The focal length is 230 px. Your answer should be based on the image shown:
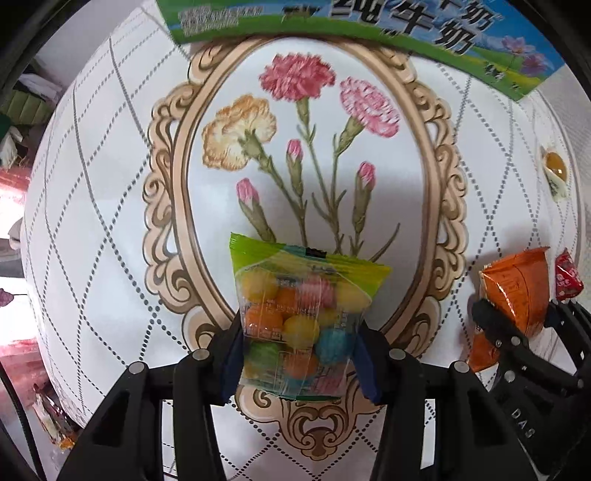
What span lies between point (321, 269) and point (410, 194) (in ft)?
0.19

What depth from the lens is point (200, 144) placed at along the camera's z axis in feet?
0.32

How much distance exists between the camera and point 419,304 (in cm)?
9.9

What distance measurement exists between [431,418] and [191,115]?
9.59 inches

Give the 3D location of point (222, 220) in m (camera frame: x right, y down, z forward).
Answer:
(-0.031, -0.013, 0.096)

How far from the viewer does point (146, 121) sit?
0.09m

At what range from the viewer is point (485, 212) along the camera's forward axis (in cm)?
9.5

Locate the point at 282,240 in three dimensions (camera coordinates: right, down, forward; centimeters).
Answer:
(-0.5, -0.4, 9.7)

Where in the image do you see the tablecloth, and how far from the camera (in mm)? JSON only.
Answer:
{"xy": [111, 185], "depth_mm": 92}

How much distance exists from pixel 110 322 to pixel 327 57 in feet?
0.65

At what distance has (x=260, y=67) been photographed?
9.9cm

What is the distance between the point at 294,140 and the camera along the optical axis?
98mm

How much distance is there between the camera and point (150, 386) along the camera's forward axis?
60 mm

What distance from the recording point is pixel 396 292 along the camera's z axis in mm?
99

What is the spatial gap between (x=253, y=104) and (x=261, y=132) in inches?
0.75
